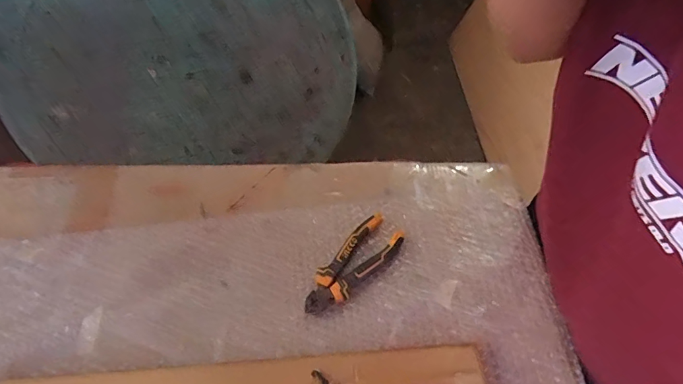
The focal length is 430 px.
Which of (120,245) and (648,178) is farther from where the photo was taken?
(120,245)

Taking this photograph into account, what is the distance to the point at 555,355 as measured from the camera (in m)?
0.478

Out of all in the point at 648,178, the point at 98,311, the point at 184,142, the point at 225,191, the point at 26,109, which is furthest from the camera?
the point at 184,142

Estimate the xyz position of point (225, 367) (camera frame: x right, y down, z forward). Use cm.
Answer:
(-12.1, 18.3, 45.1)

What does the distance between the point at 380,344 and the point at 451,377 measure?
0.082 metres

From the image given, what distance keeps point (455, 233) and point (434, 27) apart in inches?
68.50

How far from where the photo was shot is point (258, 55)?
3.555 ft

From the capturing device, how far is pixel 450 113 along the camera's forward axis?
1755 millimetres

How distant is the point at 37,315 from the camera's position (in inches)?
19.24

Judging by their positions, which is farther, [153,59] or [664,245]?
[153,59]

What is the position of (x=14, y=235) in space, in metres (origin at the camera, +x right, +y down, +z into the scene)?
(-0.407, 0.054, 0.537)

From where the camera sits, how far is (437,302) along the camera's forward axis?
0.515 meters

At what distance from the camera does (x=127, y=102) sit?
112.6 cm

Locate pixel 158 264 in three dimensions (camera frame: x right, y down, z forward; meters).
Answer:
(-0.222, 0.088, 0.525)

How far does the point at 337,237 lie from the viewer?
55.6cm

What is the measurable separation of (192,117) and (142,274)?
2.493 feet

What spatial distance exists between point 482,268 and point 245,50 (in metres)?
0.802

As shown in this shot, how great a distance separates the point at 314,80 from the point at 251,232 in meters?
0.755

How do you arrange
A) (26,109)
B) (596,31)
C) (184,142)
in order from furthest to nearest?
(184,142) → (26,109) → (596,31)

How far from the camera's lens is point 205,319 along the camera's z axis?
0.493m

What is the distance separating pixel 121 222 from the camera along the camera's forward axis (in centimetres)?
54.6

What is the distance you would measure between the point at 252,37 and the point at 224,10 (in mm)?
88

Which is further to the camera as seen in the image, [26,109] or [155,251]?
[26,109]
